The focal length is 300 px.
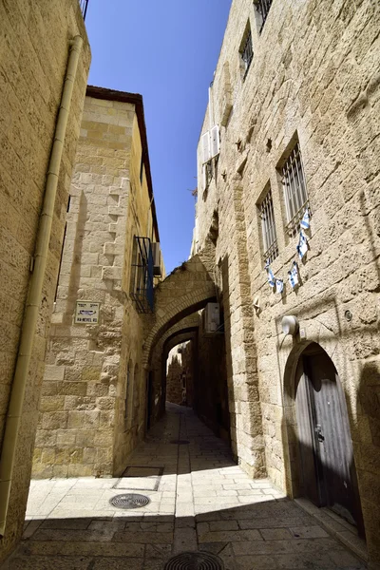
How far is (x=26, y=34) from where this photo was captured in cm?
258

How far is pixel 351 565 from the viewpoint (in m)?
2.36

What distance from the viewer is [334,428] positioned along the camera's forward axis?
3.23m

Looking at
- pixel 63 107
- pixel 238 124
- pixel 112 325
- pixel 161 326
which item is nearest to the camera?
pixel 63 107

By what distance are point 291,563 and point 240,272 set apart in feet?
13.7

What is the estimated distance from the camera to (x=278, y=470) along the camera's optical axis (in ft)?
13.7

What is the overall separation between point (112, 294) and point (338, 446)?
404 cm

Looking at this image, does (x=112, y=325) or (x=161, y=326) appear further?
(x=161, y=326)

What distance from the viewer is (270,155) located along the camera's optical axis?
4.73 meters

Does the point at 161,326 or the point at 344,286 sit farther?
the point at 161,326

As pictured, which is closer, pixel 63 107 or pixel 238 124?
pixel 63 107

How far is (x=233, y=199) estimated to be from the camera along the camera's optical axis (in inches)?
245

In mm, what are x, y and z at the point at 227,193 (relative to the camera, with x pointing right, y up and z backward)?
(860, 2100, -6855)

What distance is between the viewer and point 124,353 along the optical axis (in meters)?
5.54

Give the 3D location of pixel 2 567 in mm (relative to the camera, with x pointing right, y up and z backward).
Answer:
(-1473, -2219, -2350)

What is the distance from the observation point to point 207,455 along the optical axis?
6.30m

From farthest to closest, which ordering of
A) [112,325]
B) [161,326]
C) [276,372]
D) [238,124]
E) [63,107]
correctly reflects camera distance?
[161,326] → [238,124] → [112,325] → [276,372] → [63,107]

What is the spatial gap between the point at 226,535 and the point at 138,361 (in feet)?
15.2

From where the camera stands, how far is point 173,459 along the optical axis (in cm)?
596

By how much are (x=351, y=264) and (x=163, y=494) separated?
12.4 feet

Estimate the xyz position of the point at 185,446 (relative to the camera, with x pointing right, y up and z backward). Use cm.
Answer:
(-10, -388, -718)

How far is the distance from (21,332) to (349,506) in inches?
139

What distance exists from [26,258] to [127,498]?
3310 mm
